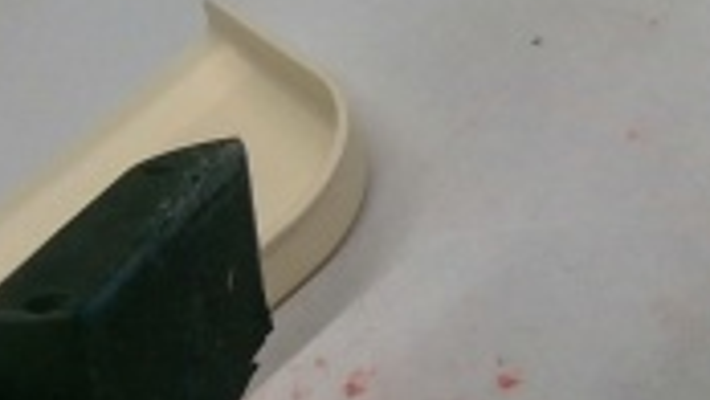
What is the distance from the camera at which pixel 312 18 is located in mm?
272

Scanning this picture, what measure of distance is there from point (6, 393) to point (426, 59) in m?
0.176

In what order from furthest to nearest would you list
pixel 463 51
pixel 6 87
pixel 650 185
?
pixel 6 87
pixel 463 51
pixel 650 185

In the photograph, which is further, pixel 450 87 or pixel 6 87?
pixel 6 87

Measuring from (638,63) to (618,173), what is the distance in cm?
3.5

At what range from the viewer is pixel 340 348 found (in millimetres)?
191

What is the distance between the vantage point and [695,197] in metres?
0.178

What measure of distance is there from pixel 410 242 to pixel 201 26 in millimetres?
124

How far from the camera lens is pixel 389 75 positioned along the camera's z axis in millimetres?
242

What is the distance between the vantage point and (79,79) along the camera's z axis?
11.70 inches

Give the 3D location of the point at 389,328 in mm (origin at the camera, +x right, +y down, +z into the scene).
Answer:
(8, 27, 189)

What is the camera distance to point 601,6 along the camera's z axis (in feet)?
0.742

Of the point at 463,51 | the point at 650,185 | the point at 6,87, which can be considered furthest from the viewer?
the point at 6,87

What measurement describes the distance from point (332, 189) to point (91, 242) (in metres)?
0.112

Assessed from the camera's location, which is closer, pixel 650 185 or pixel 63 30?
pixel 650 185

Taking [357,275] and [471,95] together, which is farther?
[471,95]

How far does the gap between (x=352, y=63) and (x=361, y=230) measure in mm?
60

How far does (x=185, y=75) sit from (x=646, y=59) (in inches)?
5.21

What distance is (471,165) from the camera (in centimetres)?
20.9

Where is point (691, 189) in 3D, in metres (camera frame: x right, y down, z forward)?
(0.071, -0.003, 0.180)

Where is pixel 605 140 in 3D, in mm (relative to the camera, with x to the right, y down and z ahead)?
(58, -14, 198)

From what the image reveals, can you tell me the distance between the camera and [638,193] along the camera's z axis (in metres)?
0.185

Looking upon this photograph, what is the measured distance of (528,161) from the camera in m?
0.203
